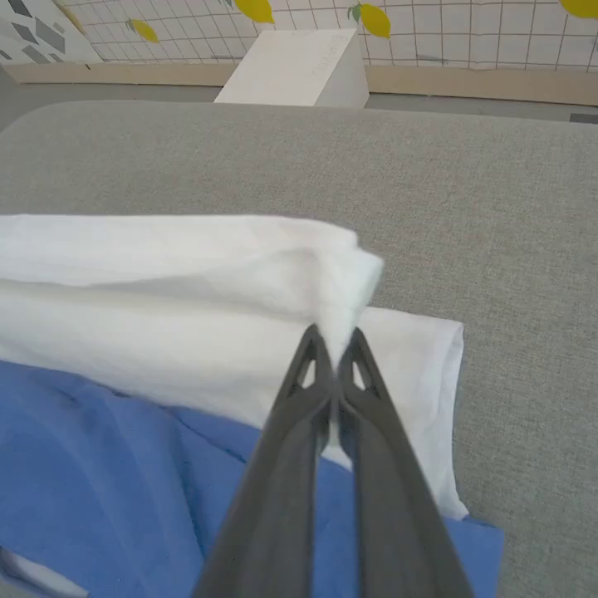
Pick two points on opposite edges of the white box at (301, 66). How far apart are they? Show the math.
True size: about 25.2 cm
Opposite edges: (238, 65), (363, 68)
Size in pixels = sqrt((363 - 238)^2 + (68 - 65)^2) = 125 px
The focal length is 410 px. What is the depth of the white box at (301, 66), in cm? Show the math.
Distance = focal length * true size / size in pixels = 410 * 25.2 / 125 = 82.7 cm
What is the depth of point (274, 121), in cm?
36.7
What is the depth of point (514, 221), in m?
0.248
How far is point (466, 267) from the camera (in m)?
0.239
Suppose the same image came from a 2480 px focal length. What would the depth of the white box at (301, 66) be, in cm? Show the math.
Distance = focal length * true size / size in pixels = 2480 * 25.2 / 125 = 500.0 cm
